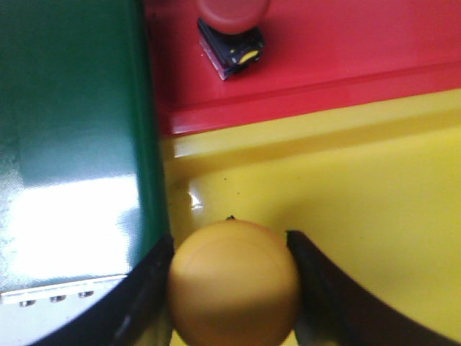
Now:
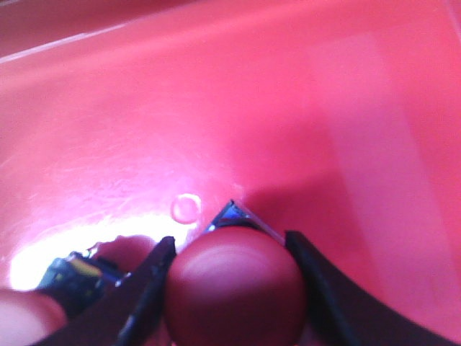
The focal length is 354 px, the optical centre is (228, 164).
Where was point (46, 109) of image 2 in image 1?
out of view
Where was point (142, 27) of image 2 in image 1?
out of view
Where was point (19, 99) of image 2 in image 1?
out of view
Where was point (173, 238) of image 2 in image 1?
on the gripper
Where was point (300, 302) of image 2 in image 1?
on the gripper
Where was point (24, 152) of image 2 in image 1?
out of view
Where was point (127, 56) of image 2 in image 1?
out of view
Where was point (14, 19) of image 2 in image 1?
out of view
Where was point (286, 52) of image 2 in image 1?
out of view
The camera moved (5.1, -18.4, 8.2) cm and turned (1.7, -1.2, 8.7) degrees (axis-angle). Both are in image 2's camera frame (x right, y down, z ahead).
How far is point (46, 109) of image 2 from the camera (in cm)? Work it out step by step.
In image 1: out of view, so can't triangulate
Depth by eye ≈ 18.7 cm
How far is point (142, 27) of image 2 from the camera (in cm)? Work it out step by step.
In image 1: out of view, so can't triangulate
Depth by eye ≈ 19.2 cm
